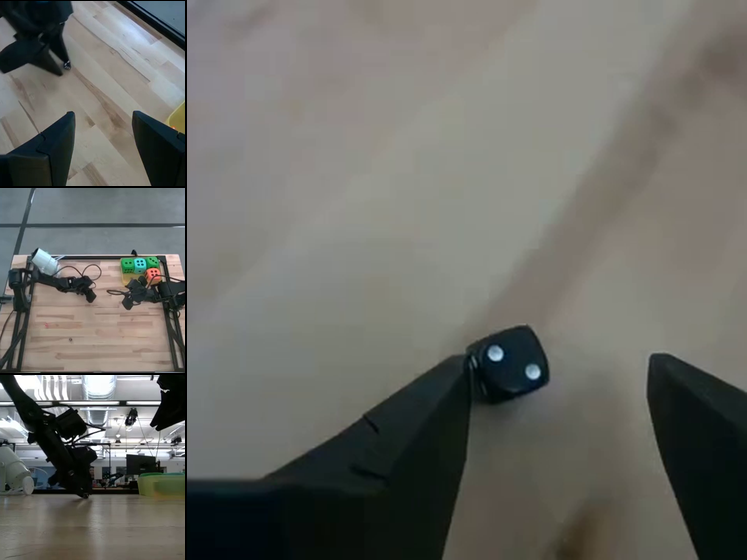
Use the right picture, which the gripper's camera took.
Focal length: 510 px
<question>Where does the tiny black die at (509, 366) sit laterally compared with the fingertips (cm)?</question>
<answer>Left by 1.2 centimetres</answer>
